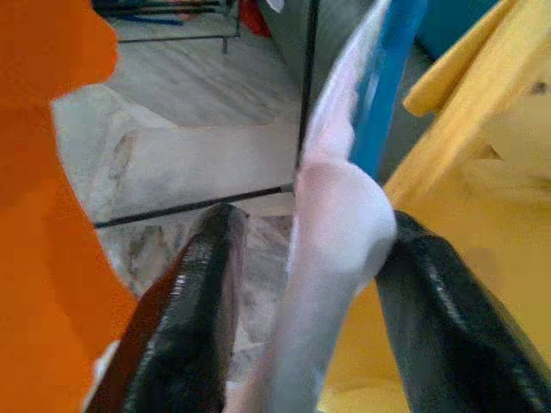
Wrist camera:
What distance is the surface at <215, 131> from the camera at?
96.7cm.
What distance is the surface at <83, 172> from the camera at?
86.0cm.
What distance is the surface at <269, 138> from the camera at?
97.8cm.
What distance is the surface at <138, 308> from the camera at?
6.1cm.
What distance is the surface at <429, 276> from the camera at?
6.5cm.
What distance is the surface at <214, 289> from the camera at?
6.3cm.
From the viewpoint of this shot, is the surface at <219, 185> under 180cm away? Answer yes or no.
Yes.
